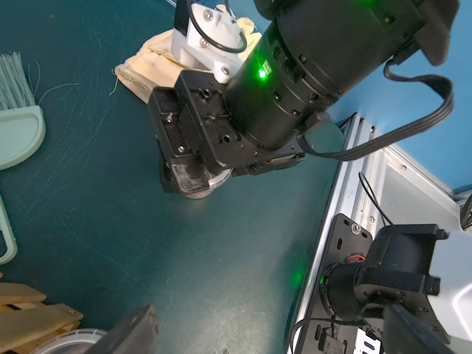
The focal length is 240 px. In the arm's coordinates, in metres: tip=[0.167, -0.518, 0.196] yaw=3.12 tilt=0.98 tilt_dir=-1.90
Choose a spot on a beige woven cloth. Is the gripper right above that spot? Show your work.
Beige woven cloth: pixel (151, 66)
Spot straight below the gripper: (197, 303)
Gap right in the image ≈ -0.091 m
Gap up in the image ≈ 0.252 m
Image right, in the arm's axes = (cos(yaw), sin(yaw)) = (cos(3.12), sin(3.12)) = (-1.000, 0.022)
Image up, in the arm's axes = (-sin(yaw), cos(yaw)) = (-0.022, -1.000)
Move = gap right · image right + gap up · image up = -0.091 · (-1.000, 0.022) + 0.252 · (-0.022, -1.000) = (0.085, -0.254) m
Target = tip + move = (0.167, -0.518) + (0.085, -0.254) = (0.252, -0.772) m
Distance to move = √(0.085² + (-0.254)²) = 0.268 m
Lined up (within 0.02 m)? 0.268 ≥ 0.02, so no
